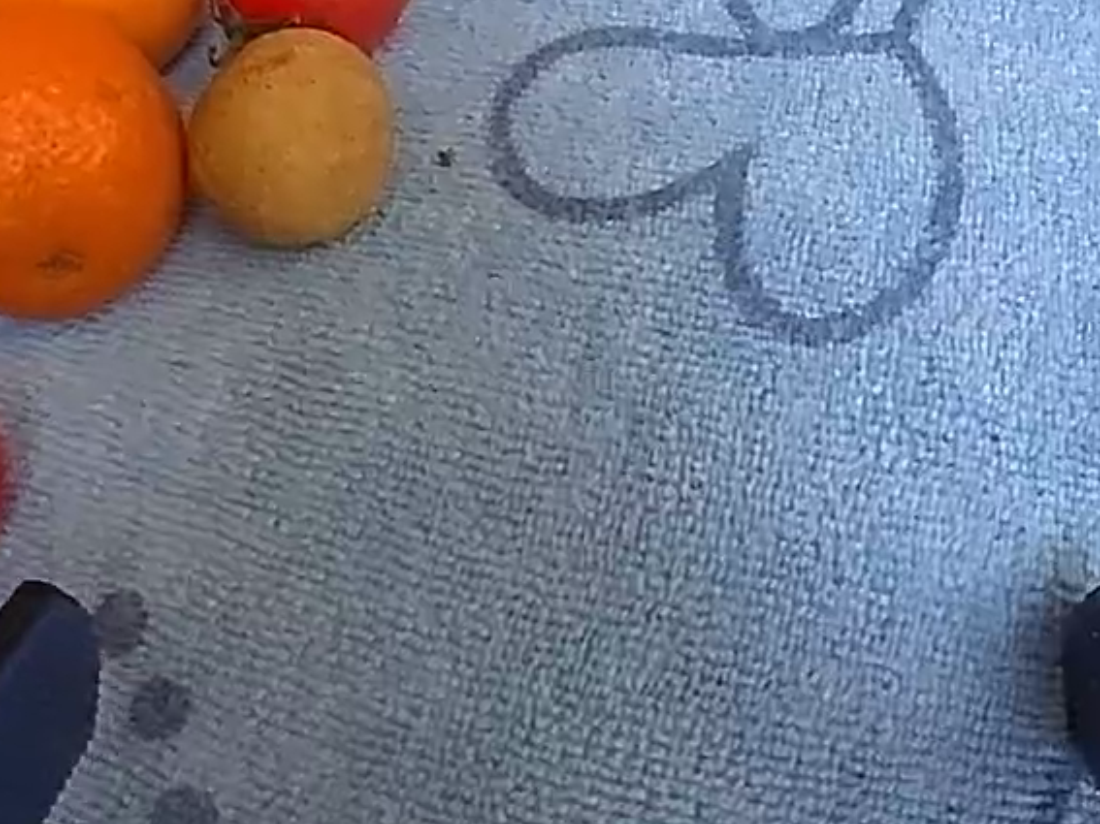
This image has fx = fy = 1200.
The breadth of the tan fruit located at (x=288, y=138) is about 24 mm.
